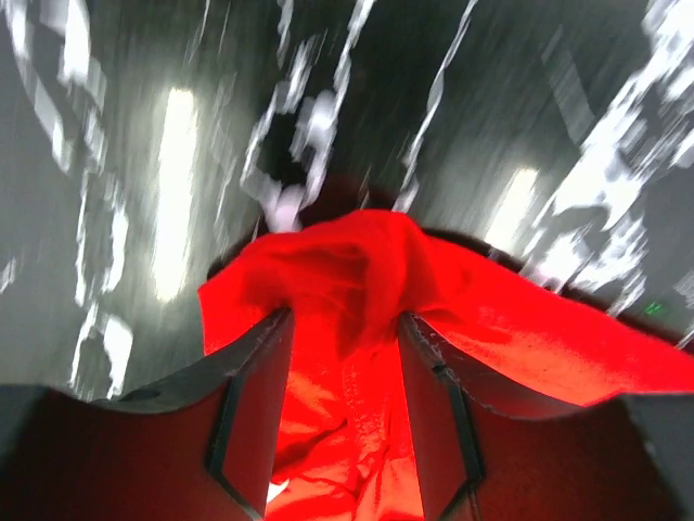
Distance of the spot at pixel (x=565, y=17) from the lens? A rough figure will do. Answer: 11 cm.
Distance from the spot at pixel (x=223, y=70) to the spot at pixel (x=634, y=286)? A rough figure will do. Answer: 16 cm.
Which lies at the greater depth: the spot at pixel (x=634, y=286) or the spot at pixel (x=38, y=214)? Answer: The spot at pixel (x=634, y=286).
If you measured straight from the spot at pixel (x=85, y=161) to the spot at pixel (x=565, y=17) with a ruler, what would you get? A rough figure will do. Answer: 14 cm.
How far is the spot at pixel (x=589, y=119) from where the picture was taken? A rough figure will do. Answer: 13 cm.
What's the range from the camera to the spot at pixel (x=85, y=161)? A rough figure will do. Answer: 12 cm.
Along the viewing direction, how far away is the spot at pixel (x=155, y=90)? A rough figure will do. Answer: 11 cm.
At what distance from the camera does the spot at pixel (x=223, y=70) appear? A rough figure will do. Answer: 11 cm.
